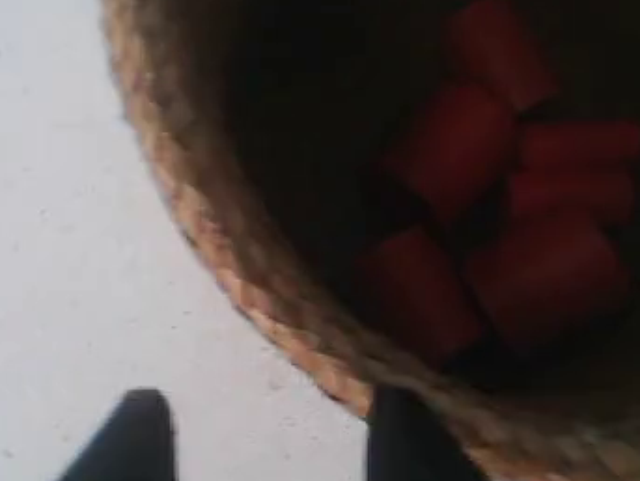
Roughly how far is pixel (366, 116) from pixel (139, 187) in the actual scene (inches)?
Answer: It's about 4.5 in.
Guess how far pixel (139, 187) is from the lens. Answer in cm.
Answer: 43.4 cm from the camera.
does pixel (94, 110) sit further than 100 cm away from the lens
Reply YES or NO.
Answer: NO
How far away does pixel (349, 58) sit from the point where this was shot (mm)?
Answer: The depth is 418 mm.
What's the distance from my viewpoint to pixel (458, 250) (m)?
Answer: Estimated at 0.392 m.
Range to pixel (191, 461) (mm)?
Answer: Its depth is about 404 mm.
